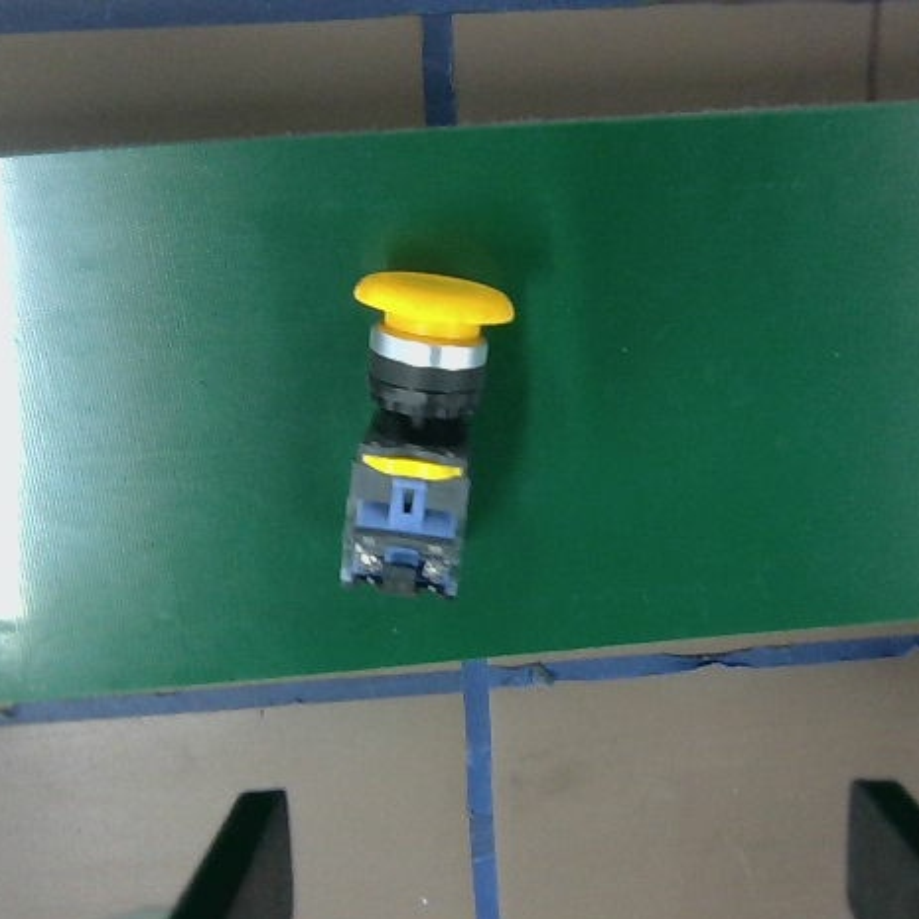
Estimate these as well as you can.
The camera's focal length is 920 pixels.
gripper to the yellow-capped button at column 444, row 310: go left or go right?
left
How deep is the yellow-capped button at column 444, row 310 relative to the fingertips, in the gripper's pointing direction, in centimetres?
7.4 centimetres
